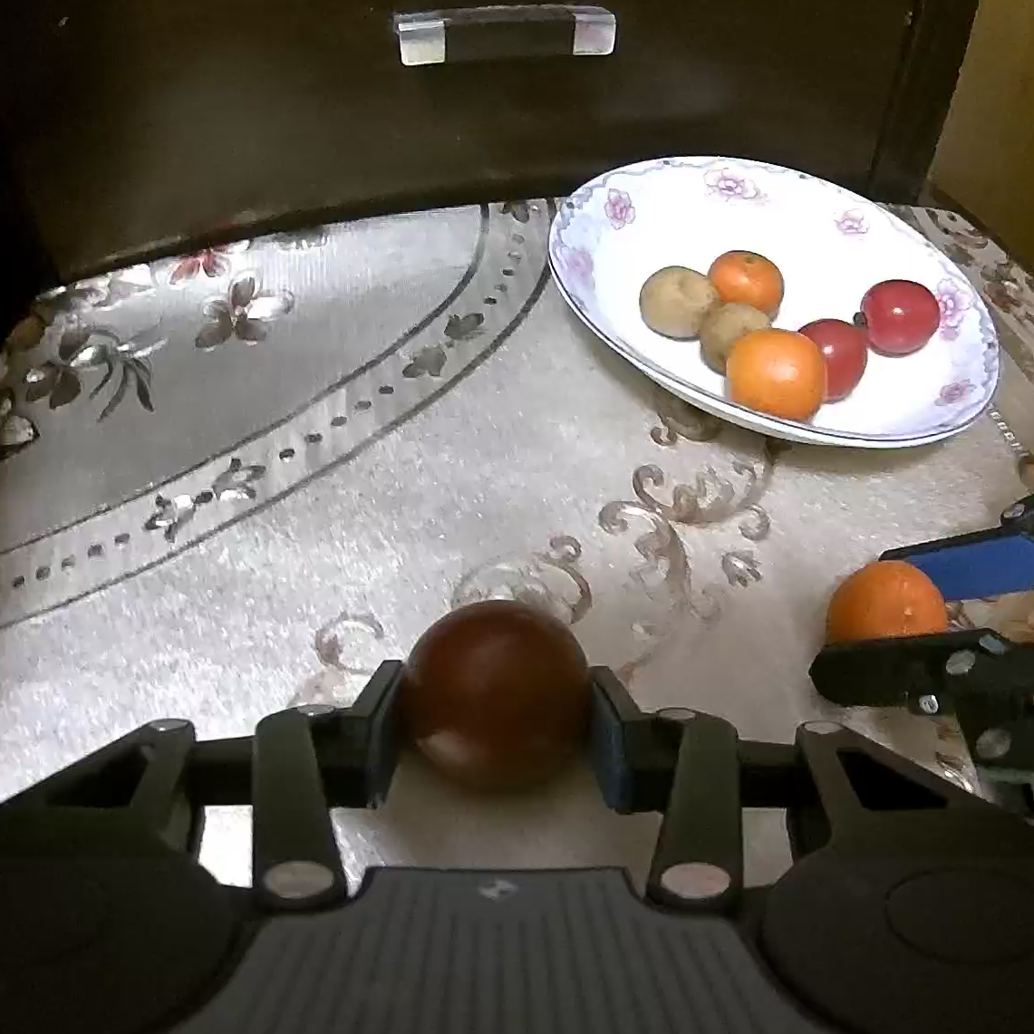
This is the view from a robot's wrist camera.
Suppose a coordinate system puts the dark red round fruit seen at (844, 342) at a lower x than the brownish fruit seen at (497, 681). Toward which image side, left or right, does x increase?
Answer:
left
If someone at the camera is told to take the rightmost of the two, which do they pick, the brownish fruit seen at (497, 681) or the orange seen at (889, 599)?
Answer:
the orange
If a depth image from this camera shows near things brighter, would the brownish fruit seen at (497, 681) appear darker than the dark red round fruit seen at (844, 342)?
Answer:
no
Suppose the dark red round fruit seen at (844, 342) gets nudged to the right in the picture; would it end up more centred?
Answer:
no
